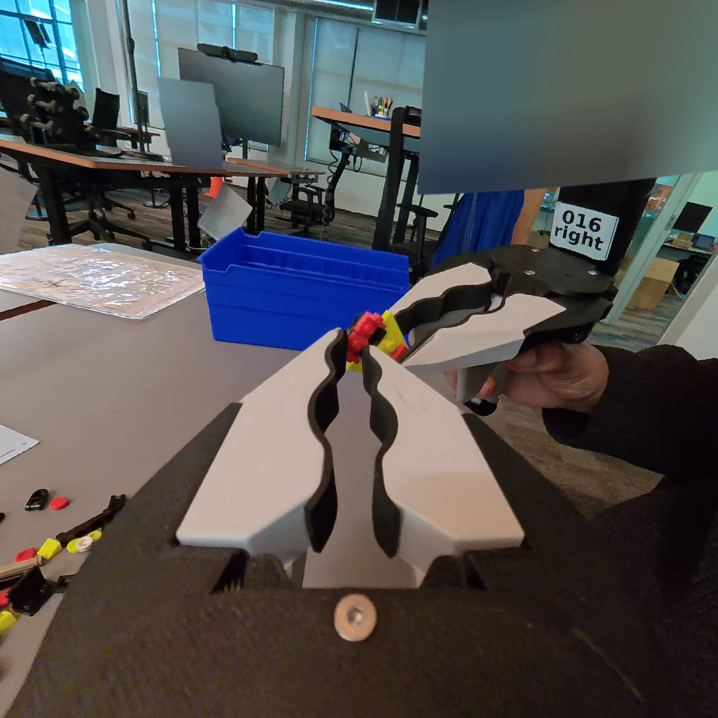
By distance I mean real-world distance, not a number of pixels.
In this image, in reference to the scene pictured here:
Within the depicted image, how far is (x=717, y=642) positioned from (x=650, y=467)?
15.0 cm

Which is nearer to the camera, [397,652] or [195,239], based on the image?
[397,652]

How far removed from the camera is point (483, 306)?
0.716ft

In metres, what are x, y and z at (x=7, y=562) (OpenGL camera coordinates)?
(-0.195, -0.113, -0.192)

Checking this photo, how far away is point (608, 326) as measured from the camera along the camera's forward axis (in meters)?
3.480

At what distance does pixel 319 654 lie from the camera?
0.045m

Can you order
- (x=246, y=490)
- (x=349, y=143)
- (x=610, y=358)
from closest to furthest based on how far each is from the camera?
(x=246, y=490) < (x=610, y=358) < (x=349, y=143)

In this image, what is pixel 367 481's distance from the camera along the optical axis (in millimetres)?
288

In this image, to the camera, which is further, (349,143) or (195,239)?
(195,239)

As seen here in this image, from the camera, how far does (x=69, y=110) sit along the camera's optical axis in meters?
1.895

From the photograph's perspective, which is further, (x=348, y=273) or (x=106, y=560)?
(x=348, y=273)

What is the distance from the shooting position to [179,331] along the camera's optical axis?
45.5 cm

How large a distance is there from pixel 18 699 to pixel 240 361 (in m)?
0.387

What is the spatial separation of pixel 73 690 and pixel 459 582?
2.18 inches

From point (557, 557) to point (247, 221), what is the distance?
177.66 inches

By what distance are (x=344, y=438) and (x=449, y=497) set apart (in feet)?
0.874

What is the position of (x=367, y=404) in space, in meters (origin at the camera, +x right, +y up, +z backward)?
(0.009, -0.051, -0.387)

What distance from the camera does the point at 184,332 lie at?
454 millimetres

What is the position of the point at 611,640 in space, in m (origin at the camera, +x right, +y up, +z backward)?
(0.037, -0.041, -0.049)

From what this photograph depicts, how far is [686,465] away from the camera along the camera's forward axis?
254 millimetres

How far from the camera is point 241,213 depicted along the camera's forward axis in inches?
119.77

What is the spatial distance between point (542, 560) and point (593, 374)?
0.695 feet

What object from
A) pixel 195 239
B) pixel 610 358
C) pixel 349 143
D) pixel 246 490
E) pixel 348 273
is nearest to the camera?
pixel 246 490
